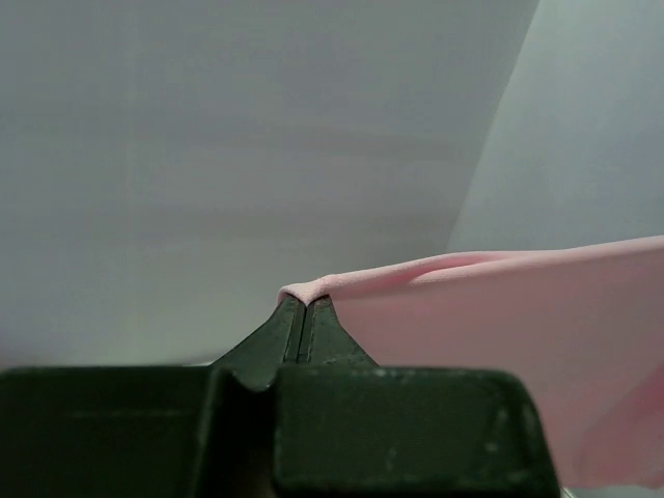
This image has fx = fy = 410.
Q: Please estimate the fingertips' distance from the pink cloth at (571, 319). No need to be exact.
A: From the end effector fingertips to the pink cloth at (571, 319) it is 0.16 metres.
